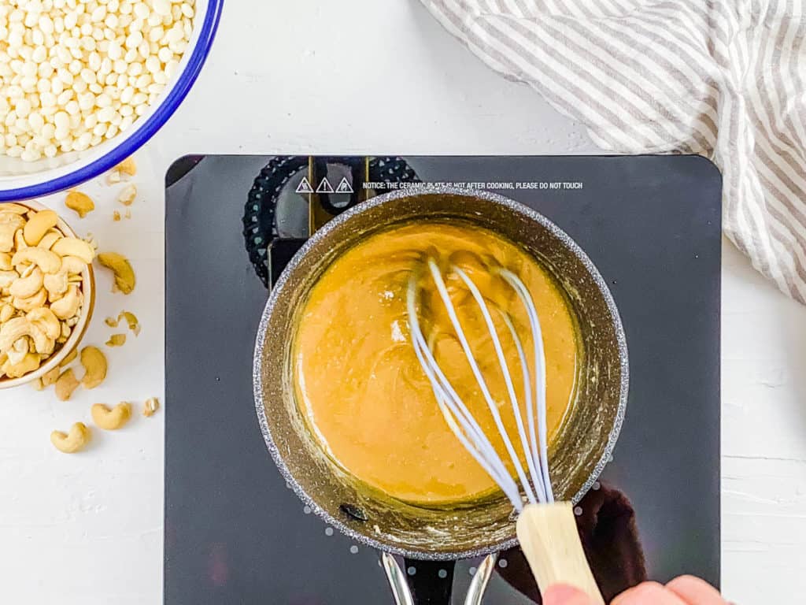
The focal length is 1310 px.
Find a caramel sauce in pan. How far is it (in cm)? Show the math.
Location: (390, 375)
Opposite edges: (334, 460), (517, 246)
Apparent size = √((517 - 334)² + (460 - 246)²) = 282 px
Physical size ≈ 14.4 cm
Distance from the camera = focal length × physical size / apparent size = 1310 × 14.4 / 282 = 66.9 cm
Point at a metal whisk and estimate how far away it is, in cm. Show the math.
Location: (530, 389)
Opposite edges: (433, 261), (534, 502)
Apparent size = √((534 - 433)² + (502 - 261)²) = 261 px
Physical size ≈ 12.9 cm
Distance from the camera = focal length × physical size / apparent size = 1310 × 12.9 / 261 = 64.7 cm
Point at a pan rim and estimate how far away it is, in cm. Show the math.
Location: (336, 225)
Opposite edges: (271, 458), (594, 267)
Apparent size = √((594 - 271)² + (458 - 267)²) = 375 px
Physical size ≈ 18.1 cm
Distance from the camera = focal length × physical size / apparent size = 1310 × 18.1 / 375 = 63.2 cm
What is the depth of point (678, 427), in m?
0.666
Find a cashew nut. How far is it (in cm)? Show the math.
Location: (38, 259)
Opposite edges: (12, 256), (61, 262)
Apparent size = √((61 - 12)² + (262 - 256)²) = 49 px
Physical size ≈ 2.4 cm
Distance from the camera = focal length × physical size / apparent size = 1310 × 2.4 / 49 = 64.2 cm
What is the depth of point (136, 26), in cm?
63.4
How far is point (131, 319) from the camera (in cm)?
70.1
